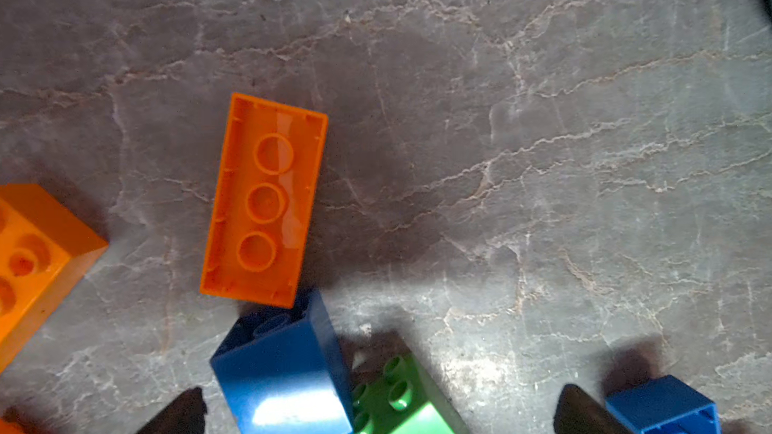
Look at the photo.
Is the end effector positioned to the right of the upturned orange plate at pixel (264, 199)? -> Yes.
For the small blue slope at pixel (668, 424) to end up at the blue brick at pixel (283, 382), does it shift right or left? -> Left.
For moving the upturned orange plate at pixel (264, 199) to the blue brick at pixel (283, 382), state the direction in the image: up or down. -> Down.
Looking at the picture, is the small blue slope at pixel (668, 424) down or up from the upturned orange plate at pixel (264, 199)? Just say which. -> Down.
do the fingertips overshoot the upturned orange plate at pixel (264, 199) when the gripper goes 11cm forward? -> Yes.
